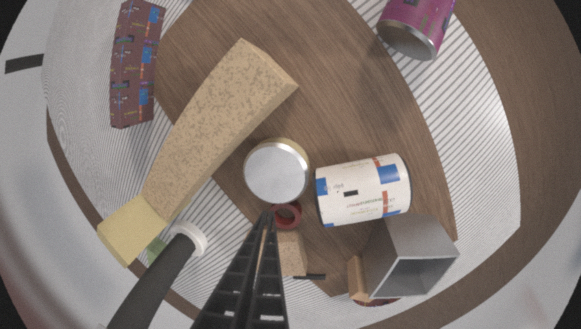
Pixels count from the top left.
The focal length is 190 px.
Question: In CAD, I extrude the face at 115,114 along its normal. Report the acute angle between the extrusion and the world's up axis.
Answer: about 0 degrees

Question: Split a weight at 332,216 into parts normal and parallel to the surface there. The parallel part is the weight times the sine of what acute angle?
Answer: about 8 degrees

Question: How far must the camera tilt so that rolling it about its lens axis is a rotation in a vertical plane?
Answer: about 67 degrees

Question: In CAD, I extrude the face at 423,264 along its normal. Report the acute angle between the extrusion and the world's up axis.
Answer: about 90 degrees

